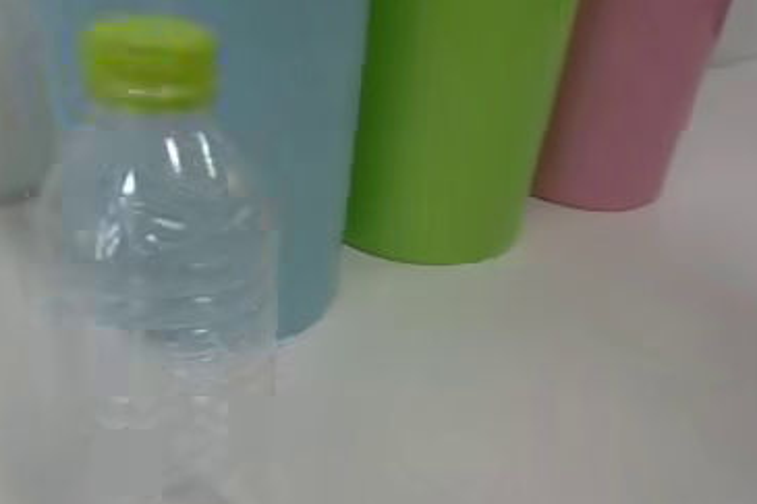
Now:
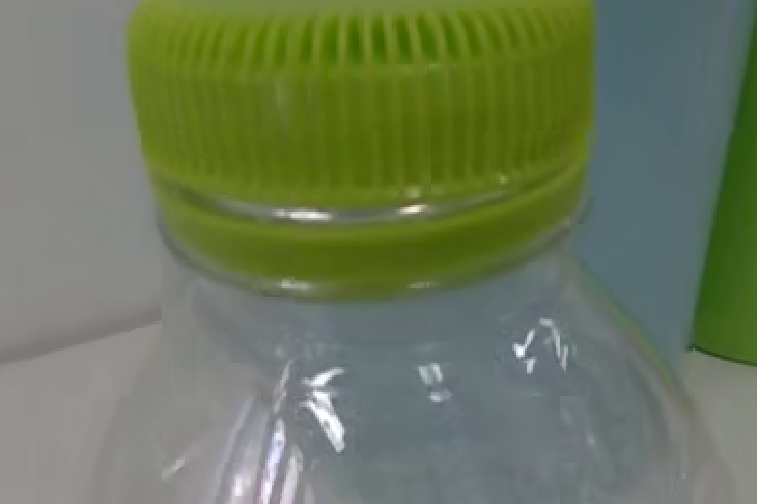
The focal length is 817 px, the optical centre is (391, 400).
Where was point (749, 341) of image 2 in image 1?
[386, 244]
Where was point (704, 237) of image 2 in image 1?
[342, 164]
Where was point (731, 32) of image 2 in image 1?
[346, 41]
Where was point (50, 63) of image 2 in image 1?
out of view
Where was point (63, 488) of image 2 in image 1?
out of view
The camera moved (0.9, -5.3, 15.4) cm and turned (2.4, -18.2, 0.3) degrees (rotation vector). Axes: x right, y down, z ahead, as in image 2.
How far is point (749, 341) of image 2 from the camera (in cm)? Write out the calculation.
Match in image 1: (386, 244)
Lens distortion: small
With the camera's turn undone = (386, 244) rotated by (-2.4, 18.2, -0.3) degrees = (652, 272)
Disparity in x = 652 − 749 = -97 px
Pixels from centre = 652 − 391 = 261 px
Depth = (focal length × move right − pixels from centre × move ahead) ÷ disparity = (817 × 0.9 − 261 × 15.4) ÷ (-97) = (735.3 − 4019.4) ÷ (-97) = -3284.1 ÷ (-97) = 33.9 cm
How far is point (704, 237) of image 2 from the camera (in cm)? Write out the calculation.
Match in image 1: (342, 164)
Lens distortion: small
With the camera's turn undone = (342, 164) rotated by (-2.4, 18.2, -0.3) degrees = (604, 194)
Disparity in x = 604 − 704 = -100 px
Pixels from centre = 604 − 391 = 213 px
Depth = (focal length × move right − pixels from centre × move ahead) ÷ disparity = (817 × 0.9 − 213 × 15.4) ÷ (-100) = (735.3 − 3280.2) ÷ (-100) = -2544.9 ÷ (-100) = 25.4 cm
